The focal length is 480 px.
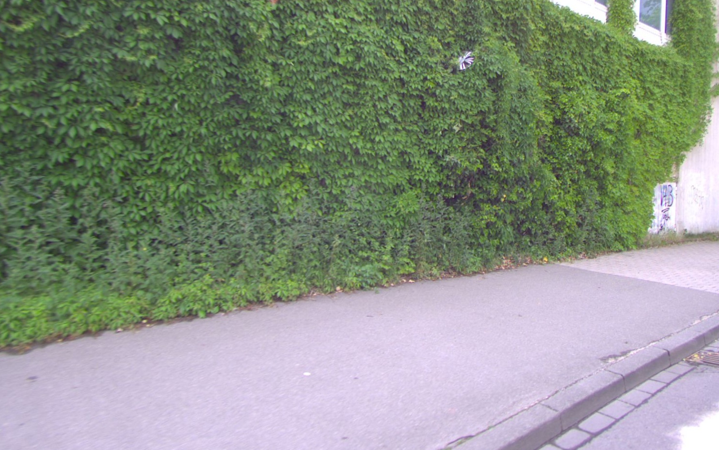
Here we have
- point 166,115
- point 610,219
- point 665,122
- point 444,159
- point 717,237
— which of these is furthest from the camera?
point 717,237

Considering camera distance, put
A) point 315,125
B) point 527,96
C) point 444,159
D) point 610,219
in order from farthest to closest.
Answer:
1. point 610,219
2. point 527,96
3. point 444,159
4. point 315,125

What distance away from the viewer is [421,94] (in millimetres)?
7577

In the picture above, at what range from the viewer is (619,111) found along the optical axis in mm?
10812

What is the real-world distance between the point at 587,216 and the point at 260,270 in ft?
25.4

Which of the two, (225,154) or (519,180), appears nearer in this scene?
(225,154)

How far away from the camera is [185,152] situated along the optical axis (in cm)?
548

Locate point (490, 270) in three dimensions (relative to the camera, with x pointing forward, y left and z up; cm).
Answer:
(776, -210, -69)

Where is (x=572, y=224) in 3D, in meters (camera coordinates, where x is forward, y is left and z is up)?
(10.21, -4.52, 0.02)

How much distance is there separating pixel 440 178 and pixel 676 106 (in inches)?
366

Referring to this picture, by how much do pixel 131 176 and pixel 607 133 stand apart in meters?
9.26

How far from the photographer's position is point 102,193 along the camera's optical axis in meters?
5.06

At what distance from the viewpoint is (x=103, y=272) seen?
4888 mm

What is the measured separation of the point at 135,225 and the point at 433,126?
15.2 feet

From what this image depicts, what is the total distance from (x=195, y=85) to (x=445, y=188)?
421 cm

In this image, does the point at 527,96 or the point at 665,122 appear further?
the point at 665,122

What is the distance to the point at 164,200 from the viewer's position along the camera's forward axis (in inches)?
215

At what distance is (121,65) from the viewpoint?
5.10m

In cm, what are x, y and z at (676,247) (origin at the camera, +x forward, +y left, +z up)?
(1205, -794, -54)

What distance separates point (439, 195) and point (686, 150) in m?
10.3

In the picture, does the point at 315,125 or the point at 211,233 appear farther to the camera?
the point at 315,125

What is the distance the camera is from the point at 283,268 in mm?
5911

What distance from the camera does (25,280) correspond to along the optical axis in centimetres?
439
